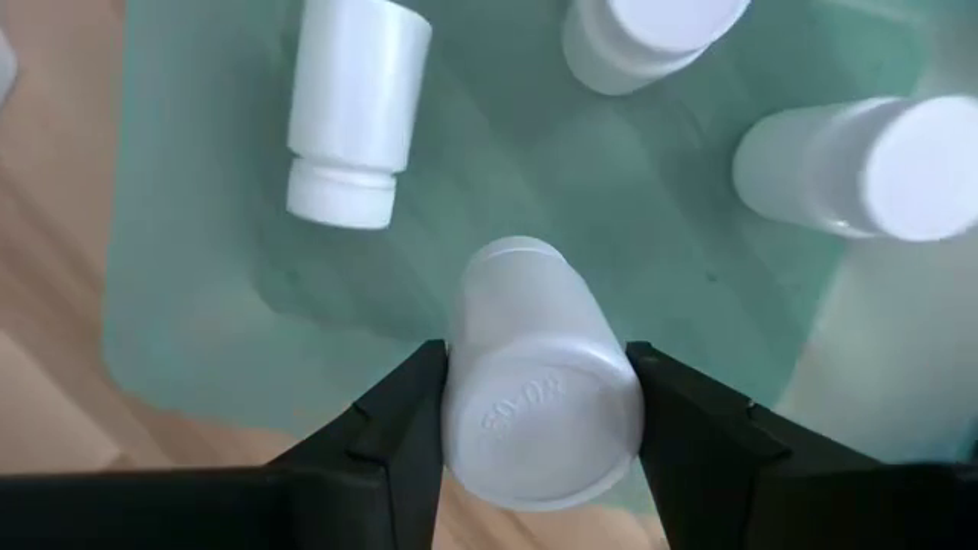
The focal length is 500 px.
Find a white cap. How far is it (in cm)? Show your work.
Position in the image: (341, 196)
Edge pixels: (289, 187), (393, 204)
Apparent size = sqrt((393 - 289)^2 + (204 - 187)^2) = 105 px
Physical size ≈ 3.2 cm
Depth = focal length * physical size / apparent size = 500 * 3.2 / 105 = 15.2 cm
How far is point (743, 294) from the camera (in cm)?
19.9
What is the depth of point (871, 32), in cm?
17.8
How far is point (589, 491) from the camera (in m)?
0.087
